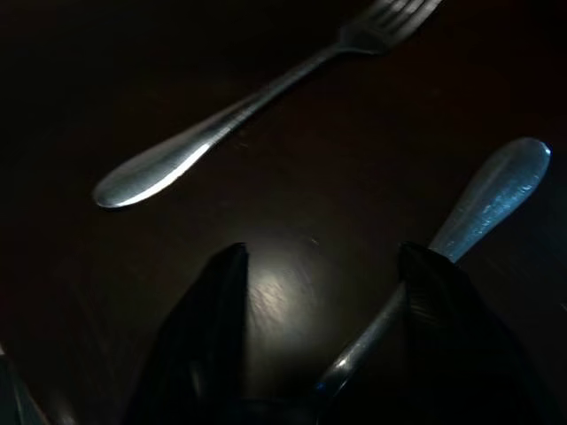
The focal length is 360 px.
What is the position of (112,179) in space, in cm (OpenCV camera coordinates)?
(-5.5, -0.9, 11.6)

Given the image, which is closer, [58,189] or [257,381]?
[257,381]

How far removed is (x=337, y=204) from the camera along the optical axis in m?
0.120

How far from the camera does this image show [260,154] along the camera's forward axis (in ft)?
0.415

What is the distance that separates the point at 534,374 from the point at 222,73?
0.427 feet

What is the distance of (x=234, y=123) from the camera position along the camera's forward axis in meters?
0.130

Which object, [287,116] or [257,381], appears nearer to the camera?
[257,381]

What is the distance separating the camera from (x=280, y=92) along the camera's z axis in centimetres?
13.5

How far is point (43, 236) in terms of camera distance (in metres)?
0.118

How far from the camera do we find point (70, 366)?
102 millimetres

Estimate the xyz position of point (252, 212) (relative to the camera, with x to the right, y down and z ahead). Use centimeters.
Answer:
(-1.0, 0.2, 12.0)

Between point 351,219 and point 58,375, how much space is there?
3.81 inches

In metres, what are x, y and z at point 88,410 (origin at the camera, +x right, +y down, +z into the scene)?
(-0.052, 0.055, 0.097)

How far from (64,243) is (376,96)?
120mm

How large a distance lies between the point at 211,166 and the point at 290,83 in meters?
0.045

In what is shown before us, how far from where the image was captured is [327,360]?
0.320ft

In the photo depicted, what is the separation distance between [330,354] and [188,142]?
0.269ft

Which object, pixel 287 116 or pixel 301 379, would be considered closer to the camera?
pixel 301 379

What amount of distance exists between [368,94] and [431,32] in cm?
4.0

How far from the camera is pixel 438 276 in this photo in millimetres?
83

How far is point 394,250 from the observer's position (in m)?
0.114
